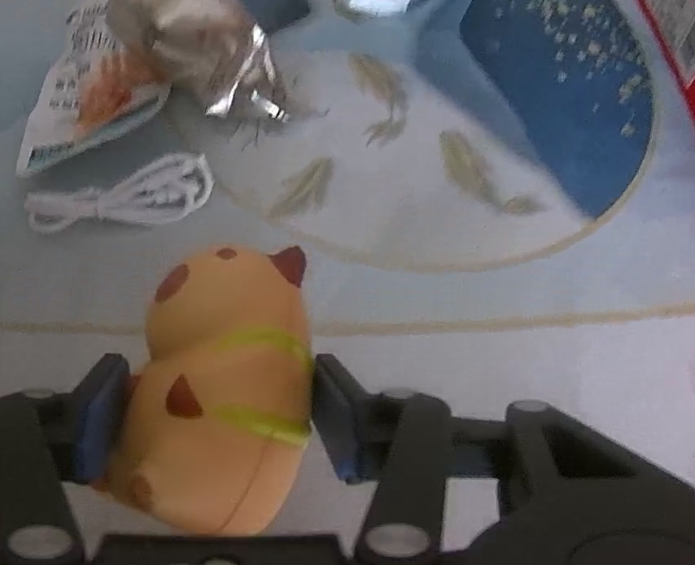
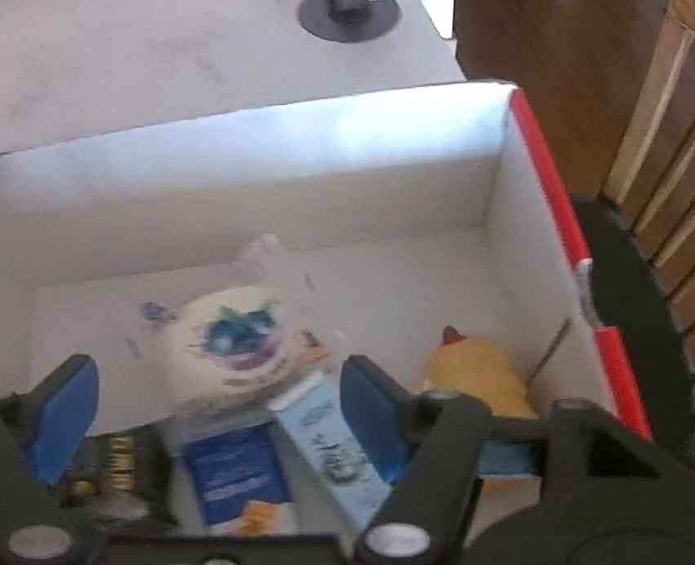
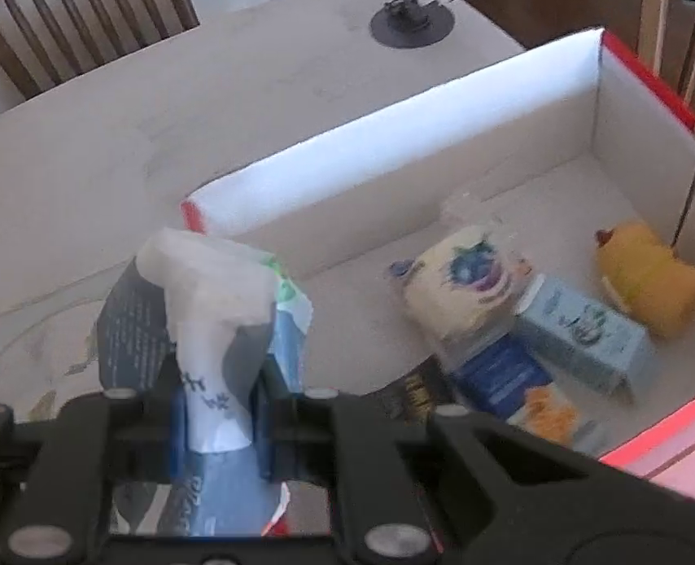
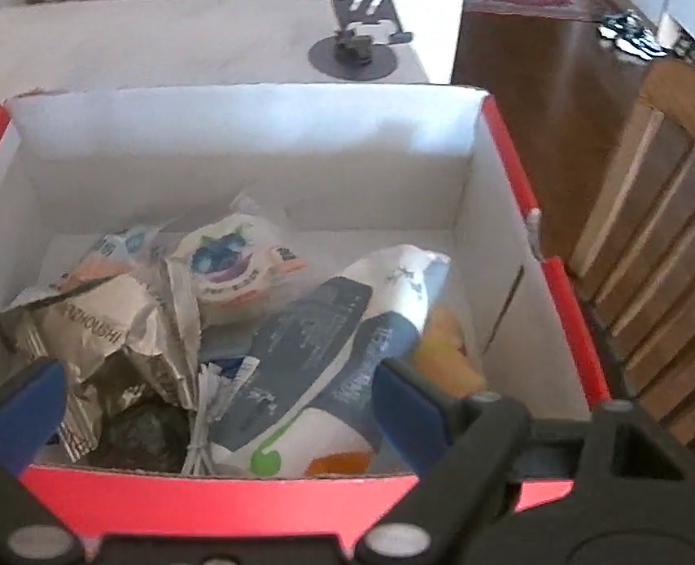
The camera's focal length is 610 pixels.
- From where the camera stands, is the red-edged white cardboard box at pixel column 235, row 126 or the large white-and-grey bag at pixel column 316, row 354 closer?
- the large white-and-grey bag
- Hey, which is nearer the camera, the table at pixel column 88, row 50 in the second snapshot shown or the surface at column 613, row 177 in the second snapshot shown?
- the table at pixel column 88, row 50 in the second snapshot shown
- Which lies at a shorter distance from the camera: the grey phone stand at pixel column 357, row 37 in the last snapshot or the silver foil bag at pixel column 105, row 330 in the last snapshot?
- the silver foil bag
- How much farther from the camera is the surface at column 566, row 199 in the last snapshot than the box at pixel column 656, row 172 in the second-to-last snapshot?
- 1253 mm
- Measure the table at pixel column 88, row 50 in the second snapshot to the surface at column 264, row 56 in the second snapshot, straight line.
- 160 mm
